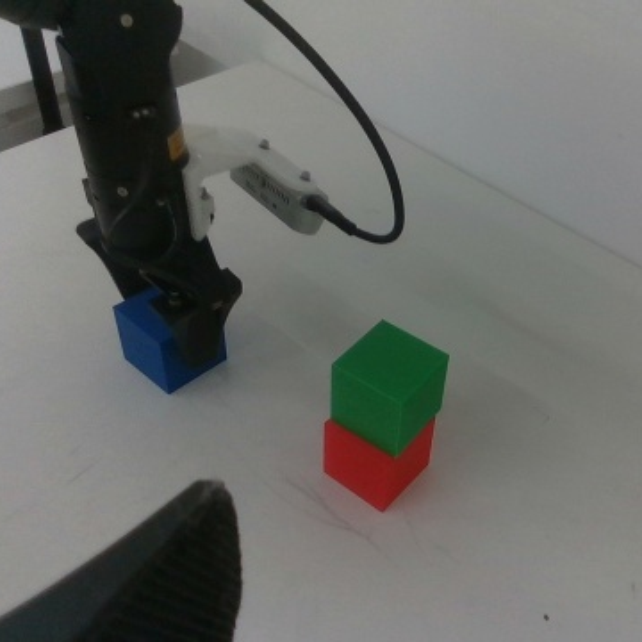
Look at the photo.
- Robot, is the red cube seen at (377, 459) under 0.27 meters from your finger tips?
- no
- What's the straight-line gap from fingertip to the green cube seen at (391, 378), in m? A rough figure will do.
- 0.33 meters
- Say whether the blue cube seen at (166, 339) is left of the gripper.
- yes
- Find the depth of the blue cube seen at (166, 339). Report lengths in m. A rough figure will do.
- 0.52 meters
